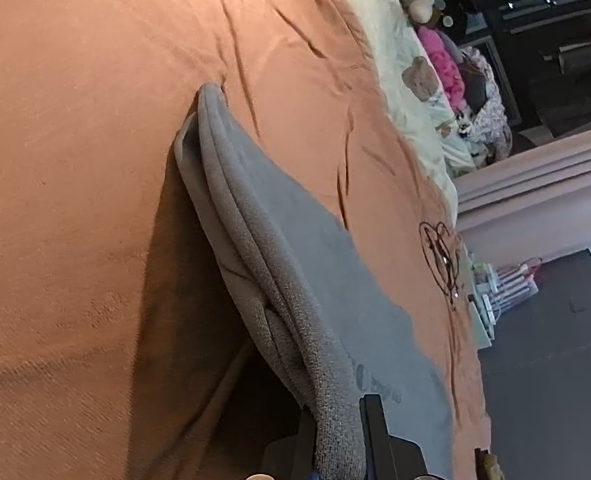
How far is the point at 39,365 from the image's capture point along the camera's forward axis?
0.459 feet

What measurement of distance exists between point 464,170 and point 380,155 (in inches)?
46.96

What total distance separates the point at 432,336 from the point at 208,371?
2.110ft

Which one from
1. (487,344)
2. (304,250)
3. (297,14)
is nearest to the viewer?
(304,250)

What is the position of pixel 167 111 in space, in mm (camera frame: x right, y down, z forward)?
(-98, -100, 289)

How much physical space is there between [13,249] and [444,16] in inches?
89.25

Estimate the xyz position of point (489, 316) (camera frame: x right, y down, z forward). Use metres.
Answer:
(0.973, 0.367, 1.859)

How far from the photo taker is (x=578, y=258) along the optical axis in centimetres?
191.1

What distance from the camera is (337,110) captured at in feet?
2.416

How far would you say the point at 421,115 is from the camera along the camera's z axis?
1304mm

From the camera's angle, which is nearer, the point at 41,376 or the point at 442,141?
the point at 41,376

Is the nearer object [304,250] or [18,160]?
[18,160]

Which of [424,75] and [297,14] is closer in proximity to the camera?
[297,14]

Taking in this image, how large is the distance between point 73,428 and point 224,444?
92mm

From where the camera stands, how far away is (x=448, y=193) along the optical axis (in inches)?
48.50

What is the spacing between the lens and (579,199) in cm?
165.8

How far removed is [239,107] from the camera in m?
0.401

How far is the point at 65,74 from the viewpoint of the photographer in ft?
0.685

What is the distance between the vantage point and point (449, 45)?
1690mm

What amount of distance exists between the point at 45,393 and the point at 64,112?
15.4 centimetres

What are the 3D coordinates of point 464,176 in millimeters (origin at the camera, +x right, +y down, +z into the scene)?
(804, -326, 1832)

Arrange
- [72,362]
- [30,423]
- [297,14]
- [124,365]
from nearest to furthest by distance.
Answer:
[30,423], [72,362], [124,365], [297,14]

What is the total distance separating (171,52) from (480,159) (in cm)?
189.6
